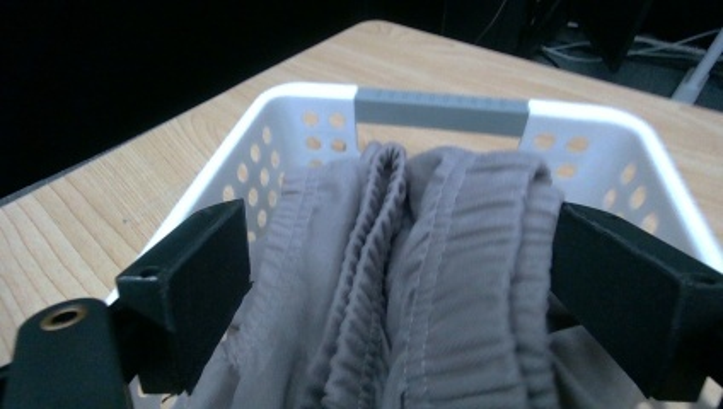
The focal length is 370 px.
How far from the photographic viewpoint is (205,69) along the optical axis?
110.7 centimetres

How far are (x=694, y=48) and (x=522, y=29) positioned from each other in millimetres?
702

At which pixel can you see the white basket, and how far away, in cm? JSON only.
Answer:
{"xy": [597, 145], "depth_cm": 16.2}

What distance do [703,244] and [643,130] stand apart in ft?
0.190

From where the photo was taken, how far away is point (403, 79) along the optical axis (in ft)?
1.106

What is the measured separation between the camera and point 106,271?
206 mm

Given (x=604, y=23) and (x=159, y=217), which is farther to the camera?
(x=604, y=23)

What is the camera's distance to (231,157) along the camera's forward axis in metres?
0.154

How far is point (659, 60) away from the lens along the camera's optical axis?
152.6 cm

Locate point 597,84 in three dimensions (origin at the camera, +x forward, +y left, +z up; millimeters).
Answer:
(316, -204, 103)

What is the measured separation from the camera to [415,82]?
331mm

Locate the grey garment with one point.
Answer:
(427, 282)

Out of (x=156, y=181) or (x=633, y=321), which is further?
(x=156, y=181)

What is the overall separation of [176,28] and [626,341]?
46.03 inches

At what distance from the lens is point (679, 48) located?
57.67 inches

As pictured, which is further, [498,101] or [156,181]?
[156,181]

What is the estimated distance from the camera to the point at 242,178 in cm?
16.7

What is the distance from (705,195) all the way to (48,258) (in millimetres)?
392

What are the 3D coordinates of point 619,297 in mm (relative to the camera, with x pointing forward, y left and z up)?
(72, -50, -18)
